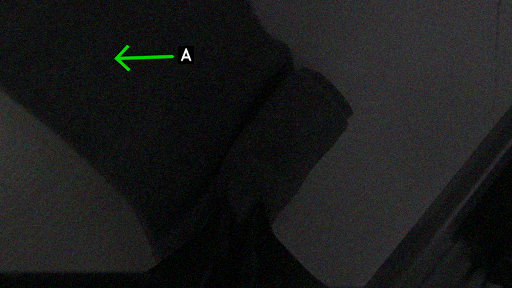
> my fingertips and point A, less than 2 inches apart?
No.
